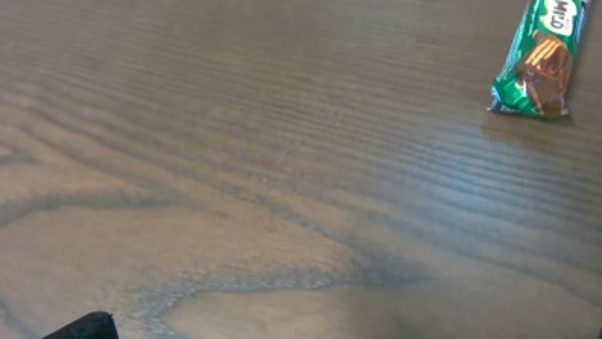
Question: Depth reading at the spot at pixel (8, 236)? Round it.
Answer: The camera is 0.23 meters from the spot at pixel (8, 236).

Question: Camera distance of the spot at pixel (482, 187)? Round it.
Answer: About 0.21 meters from the camera.

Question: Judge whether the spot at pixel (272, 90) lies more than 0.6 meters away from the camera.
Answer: nope

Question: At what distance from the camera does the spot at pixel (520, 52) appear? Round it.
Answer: About 0.21 meters from the camera.

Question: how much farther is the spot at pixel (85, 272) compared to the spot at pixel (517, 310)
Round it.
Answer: My estimate is 0.04 meters.

